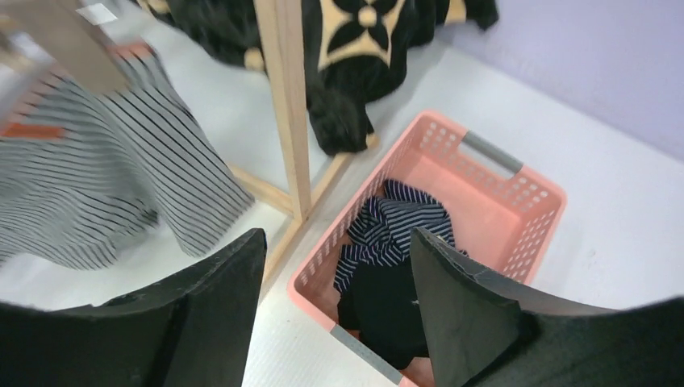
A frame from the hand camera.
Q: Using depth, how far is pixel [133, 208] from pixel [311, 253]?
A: 17.4 cm
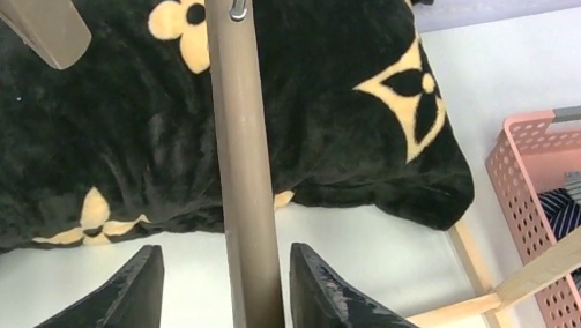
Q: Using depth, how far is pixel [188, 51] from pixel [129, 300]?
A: 42.0 cm
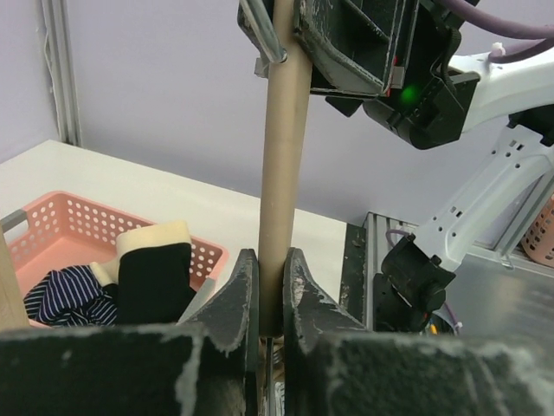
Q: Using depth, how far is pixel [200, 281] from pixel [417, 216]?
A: 51.0 cm
